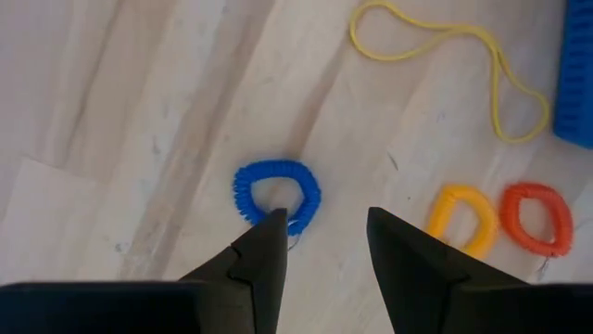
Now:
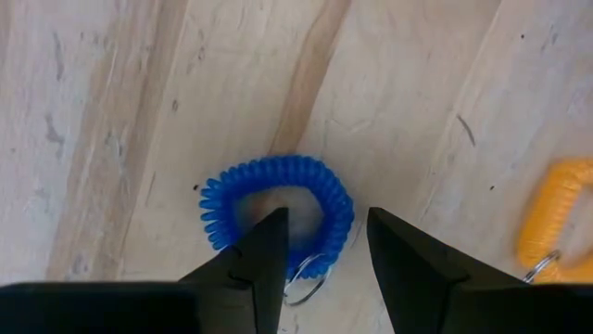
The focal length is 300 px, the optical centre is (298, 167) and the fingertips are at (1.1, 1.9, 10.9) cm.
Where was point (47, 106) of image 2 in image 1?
[155, 132]
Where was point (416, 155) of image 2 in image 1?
[365, 173]
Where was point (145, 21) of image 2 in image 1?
[215, 90]
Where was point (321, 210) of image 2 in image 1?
[303, 195]
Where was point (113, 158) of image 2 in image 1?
[187, 164]
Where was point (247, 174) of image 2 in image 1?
[264, 168]
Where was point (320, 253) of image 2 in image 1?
[298, 219]
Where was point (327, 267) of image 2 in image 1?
[302, 229]
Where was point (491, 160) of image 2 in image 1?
[408, 181]
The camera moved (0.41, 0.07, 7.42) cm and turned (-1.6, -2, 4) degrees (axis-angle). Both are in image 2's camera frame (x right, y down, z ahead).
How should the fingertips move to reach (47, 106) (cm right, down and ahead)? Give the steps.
Same point in image 1: (155, 132)
Lens distortion: small
Corrected for the turn = (155, 132) rotated by (1.6, 2, -4) degrees = (165, 134)
Parallax in x = 165 - 47 = 118 px
Pixels from centre = 165 - 298 = -133 px
Depth = (focal length · move right - pixels from centre · move ahead) / parallax = (300 · 0.41 - (-133) · 7.42) / 118 = (123 - (-986.86)) / 118 = 1109.86 / 118 = 9.4 cm
Right of the camera ≈ -8.0 cm
Down from the camera ≈ -2.0 cm
Offset = (right, down, depth) - fingertips = (-8.0, -2.0, 9.4) - (1.1, 1.9, 10.9) = (-9.1, -3.9, -1.5) cm
If I closed now, would that point be between the fingertips? no
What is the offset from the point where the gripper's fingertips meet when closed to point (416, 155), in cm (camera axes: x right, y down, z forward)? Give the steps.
Same point in image 1: (365, 173)
Lens distortion: small
Corrected for the turn = (365, 173) rotated by (1.6, 2, -4) degrees = (376, 160)
Parallax in x = 376 - 416 = -40 px
Pixels from centre = 376 - 298 = 78 px
Depth = (focal length · move right - pixels from centre · move ahead) / parallax = (300 · 0.41 - 78 · 7.42) / (-40) = (123 - 578.76) / (-40) = -455.76 / (-40) = 11.4 cm
Right of the camera = (x - centre x) · depth / focal length = (416 - 298) · 11.4 / 300 = 4.5 cm
Down from the camera = (y - centre y) · depth / focal length = (155 - 167) · 11.4 / 300 = -0.5 cm
Offset = (right, down, depth) - fingertips = (4.5, -0.5, 11.4) - (1.1, 1.9, 10.9) = (3.4, -2.4, 0.5) cm
If I closed now, would that point be between the fingertips? no
